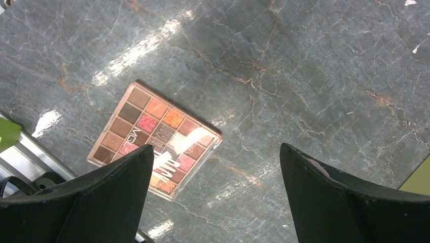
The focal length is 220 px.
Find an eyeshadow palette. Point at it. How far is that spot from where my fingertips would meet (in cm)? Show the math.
Where the fingertips would meet: pixel (215, 149), depth ≈ 14.9 cm
Eyeshadow palette: pixel (155, 139), depth ≈ 22.9 cm
Forward = object depth - fingertip depth = 22.9 - 14.9 = 8.0 cm
Right of the fingertips ≈ -6.4 cm
Down from the fingertips ≈ 0.0 cm
Straight-line distance = √(forward² + right² + down²) = √(8.0² + (-6.4)² + 0.0²) = 10.2 cm
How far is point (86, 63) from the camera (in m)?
0.20
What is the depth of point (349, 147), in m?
0.26
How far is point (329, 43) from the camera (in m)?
0.21
